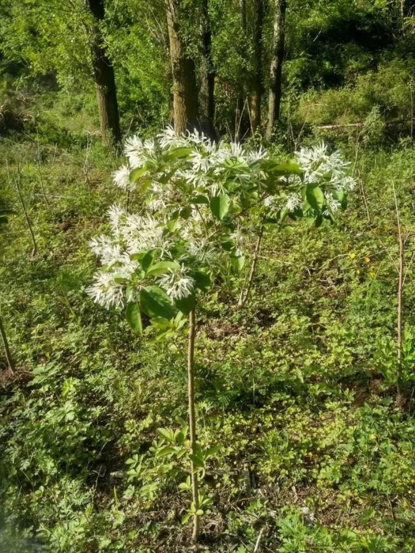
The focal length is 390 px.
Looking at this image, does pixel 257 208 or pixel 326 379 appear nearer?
pixel 257 208

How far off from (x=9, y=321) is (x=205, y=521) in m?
2.52

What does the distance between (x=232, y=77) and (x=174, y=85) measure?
383 centimetres

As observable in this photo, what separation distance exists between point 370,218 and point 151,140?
3.53m

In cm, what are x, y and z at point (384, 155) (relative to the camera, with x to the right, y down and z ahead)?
(279, -190, 606)

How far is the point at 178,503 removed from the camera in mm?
2086

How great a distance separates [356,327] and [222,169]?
6.98 ft

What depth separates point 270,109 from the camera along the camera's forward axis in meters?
8.16

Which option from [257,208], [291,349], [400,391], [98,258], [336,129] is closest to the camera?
[257,208]

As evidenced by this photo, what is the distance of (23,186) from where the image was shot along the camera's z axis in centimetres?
613

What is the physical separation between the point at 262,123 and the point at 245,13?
228 cm

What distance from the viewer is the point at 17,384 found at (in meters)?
2.95

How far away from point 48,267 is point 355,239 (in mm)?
3313

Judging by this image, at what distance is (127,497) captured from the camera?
2100 millimetres

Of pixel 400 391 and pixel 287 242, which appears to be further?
pixel 287 242

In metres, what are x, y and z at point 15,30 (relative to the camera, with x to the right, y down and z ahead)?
(-4.65, -5.96, 9.34)

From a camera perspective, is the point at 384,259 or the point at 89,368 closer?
the point at 89,368

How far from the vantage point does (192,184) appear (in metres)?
1.37

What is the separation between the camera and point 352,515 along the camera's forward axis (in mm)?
1911

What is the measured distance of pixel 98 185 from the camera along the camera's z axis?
5945mm

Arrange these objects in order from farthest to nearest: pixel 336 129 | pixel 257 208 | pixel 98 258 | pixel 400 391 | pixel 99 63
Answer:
pixel 336 129 → pixel 99 63 → pixel 98 258 → pixel 400 391 → pixel 257 208

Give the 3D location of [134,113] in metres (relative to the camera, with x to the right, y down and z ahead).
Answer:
(-2.24, -5.02, 11.87)

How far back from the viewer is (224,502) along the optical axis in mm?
2064
